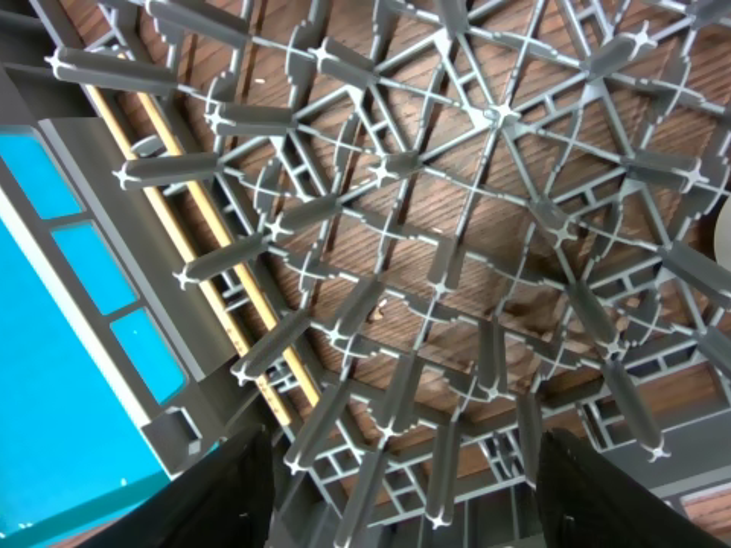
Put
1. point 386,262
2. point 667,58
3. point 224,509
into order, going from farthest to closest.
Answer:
point 386,262 > point 667,58 > point 224,509

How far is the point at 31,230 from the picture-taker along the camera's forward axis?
0.774ft

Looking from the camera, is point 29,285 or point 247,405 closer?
point 247,405

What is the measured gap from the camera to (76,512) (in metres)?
0.412

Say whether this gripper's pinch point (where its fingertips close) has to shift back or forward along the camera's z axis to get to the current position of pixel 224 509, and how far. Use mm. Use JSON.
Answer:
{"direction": "back", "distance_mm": 21}

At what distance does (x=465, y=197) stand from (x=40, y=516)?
43.4cm

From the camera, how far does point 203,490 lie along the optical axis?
0.068 meters

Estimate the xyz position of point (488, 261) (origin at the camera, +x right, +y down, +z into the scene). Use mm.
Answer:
(70, -7, 275)

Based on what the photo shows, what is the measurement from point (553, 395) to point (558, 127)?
15.9cm

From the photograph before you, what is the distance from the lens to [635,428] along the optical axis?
0.214m

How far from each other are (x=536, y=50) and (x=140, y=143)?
0.729 ft

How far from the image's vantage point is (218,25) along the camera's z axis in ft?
0.792

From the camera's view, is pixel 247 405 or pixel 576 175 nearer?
pixel 576 175

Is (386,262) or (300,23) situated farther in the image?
(386,262)

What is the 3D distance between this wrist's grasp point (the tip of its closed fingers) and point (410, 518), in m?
0.274

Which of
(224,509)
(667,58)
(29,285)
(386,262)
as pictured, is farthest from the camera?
(29,285)

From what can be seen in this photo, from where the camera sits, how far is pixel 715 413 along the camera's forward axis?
0.265m

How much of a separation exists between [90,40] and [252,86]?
104 millimetres

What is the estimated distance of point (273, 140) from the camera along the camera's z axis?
285 mm

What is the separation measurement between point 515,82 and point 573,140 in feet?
0.147

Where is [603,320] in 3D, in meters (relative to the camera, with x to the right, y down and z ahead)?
(0.107, 0.021, 0.213)

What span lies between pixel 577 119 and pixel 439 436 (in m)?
0.199

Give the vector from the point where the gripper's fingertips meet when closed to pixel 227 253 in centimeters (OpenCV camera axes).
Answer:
(-7.8, -4.5, 16.9)

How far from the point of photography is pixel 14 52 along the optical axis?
276 millimetres

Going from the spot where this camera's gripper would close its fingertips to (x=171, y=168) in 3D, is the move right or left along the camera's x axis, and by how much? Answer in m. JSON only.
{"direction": "left", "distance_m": 0.103}

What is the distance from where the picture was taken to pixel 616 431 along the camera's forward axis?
0.924ft

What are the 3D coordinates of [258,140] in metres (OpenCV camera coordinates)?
(-0.061, -0.076, 0.288)
